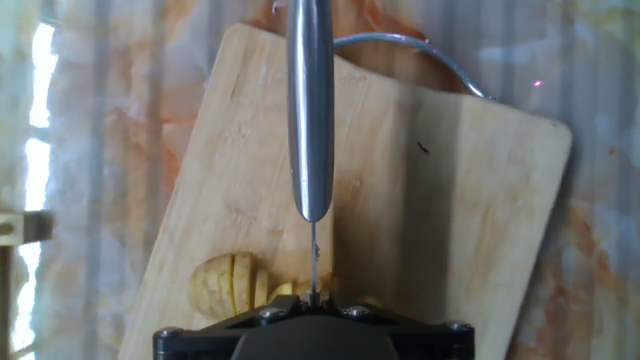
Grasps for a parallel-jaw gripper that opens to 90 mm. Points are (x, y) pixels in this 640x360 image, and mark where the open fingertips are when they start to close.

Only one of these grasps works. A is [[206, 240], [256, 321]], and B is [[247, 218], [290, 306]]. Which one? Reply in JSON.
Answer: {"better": "A", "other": "slips"}

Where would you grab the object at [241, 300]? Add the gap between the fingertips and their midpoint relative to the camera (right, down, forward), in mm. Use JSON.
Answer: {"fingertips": [[211, 240], [242, 322]], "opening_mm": 55, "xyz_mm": [-61, 67, 288]}

